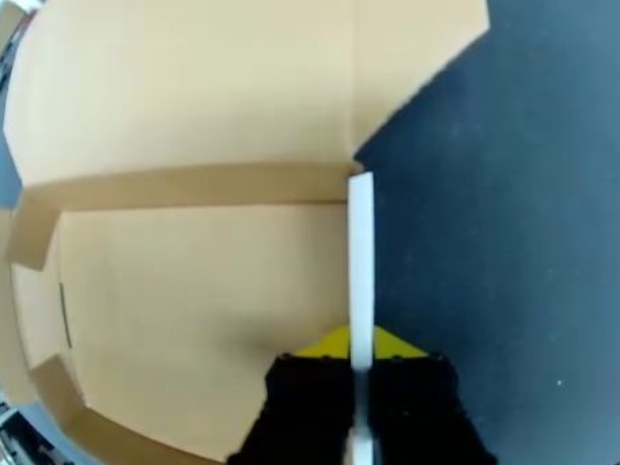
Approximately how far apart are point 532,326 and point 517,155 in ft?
0.277

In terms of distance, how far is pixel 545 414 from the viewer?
94 millimetres

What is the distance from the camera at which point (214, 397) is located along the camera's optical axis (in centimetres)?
11.8

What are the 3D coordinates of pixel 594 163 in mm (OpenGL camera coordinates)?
(160, 38, -97)

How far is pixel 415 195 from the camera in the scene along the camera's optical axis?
0.111 meters

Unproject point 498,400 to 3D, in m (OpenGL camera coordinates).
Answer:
(0.087, -0.086, -0.100)

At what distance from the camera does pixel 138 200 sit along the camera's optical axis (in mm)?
114

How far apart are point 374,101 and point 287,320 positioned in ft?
0.329

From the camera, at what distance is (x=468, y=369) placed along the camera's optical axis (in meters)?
0.103

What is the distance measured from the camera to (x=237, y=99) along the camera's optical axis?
0.113 metres

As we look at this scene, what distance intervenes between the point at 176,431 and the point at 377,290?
140 mm

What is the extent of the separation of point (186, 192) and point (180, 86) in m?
0.053

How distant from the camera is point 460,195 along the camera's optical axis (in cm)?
10.8

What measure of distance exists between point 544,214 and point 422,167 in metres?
0.067

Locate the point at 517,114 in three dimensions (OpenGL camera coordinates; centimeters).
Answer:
(10.2, 5.9, -10.6)

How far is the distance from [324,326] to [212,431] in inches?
3.54

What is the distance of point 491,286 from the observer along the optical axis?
10.4cm

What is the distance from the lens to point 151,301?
0.387 ft
